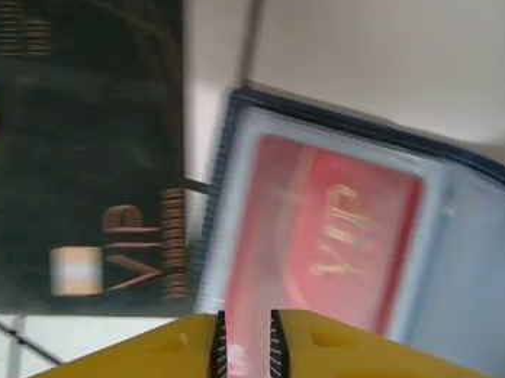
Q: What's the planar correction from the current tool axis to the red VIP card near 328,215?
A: Go 2.5 cm right and 2.6 cm down.
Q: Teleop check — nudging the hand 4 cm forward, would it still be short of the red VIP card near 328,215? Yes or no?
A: yes
